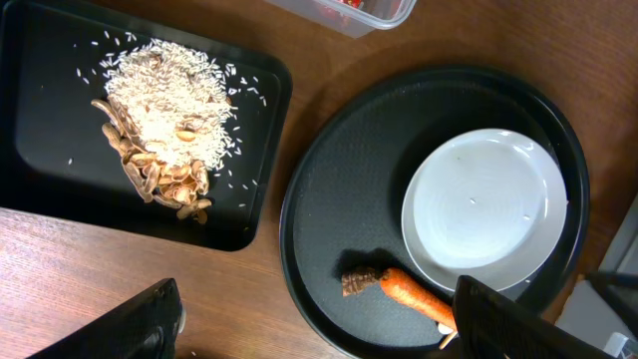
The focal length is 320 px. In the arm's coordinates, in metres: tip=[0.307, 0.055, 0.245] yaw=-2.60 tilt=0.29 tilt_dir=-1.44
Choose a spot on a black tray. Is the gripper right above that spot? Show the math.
Black tray: pixel (81, 190)
Going straight down, the gripper lands at: (289, 167)
Error right in the image ~ -0.208 m
Error up in the image ~ -0.022 m
Image right, in the arm's axes = (cos(yaw), sin(yaw)) = (cos(-2.60), sin(-2.60)) = (-0.857, -0.516)
Image up, in the arm's axes = (-sin(yaw), cos(yaw)) = (0.516, -0.857)
Move = error right * image right + error up * image up = -0.208 * (-0.857, -0.516) + (-0.022) * (0.516, -0.857) = (0.167, 0.126) m
Target = tip + move = (0.307, 0.055) + (0.167, 0.126) = (0.474, 0.181) m
Length of the move = sqrt(0.167**2 + 0.126**2) = 0.209 m
Lined up (within 0.02 m)? 0.209 >= 0.02, so no
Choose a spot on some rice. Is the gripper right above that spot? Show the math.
Rice: pixel (162, 85)
Going straight down, the gripper lands at: (289, 167)
Error right in the image ~ -0.118 m
Error up in the image ~ 0.081 m
Image right, in the arm's axes = (cos(yaw), sin(yaw)) = (cos(-2.60), sin(-2.60)) = (-0.857, -0.516)
Image up, in the arm's axes = (-sin(yaw), cos(yaw)) = (0.516, -0.857)
Move = error right * image right + error up * image up = -0.118 * (-0.857, -0.516) + 0.081 * (0.516, -0.857) = (0.143, -0.009) m
Target = tip + move = (0.307, 0.055) + (0.143, -0.009) = (0.450, 0.046) m
Length of the move = sqrt(0.143**2 + (-0.009)**2) = 0.143 m
Lined up (within 0.02 m)? 0.143 >= 0.02, so no
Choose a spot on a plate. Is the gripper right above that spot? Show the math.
Plate: pixel (483, 214)
Going straight down, the gripper lands at: (289, 167)
Error right in the image ~ 0.225 m
Error up in the image ~ -0.056 m
Image right, in the arm's axes = (cos(yaw), sin(yaw)) = (cos(-2.60), sin(-2.60)) = (-0.857, -0.516)
Image up, in the arm's axes = (-sin(yaw), cos(yaw)) = (0.516, -0.857)
Move = error right * image right + error up * image up = 0.225 * (-0.857, -0.516) + (-0.056) * (0.516, -0.857) = (-0.222, -0.068) m
Target = tip + move = (0.307, 0.055) + (-0.222, -0.068) = (0.085, -0.013) m
Length of the move = sqrt((-0.222)**2 + (-0.068)**2) = 0.232 m
Lined up (within 0.02 m)? 0.232 >= 0.02, so no
